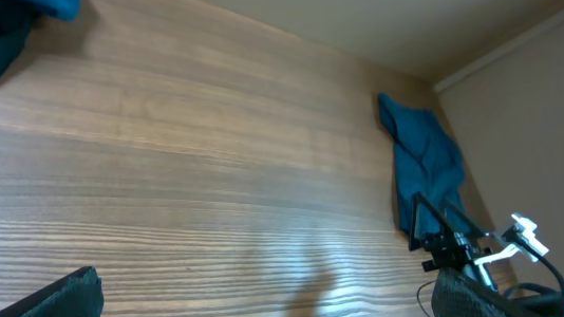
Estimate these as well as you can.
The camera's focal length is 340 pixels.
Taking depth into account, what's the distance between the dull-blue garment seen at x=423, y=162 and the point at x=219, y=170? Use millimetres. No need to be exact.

Around 540 mm.

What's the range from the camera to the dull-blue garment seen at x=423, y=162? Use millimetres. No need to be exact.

Around 856 mm.

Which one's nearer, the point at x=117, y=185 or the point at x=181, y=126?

The point at x=117, y=185.

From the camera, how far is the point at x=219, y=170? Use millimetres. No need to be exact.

Around 558 mm.

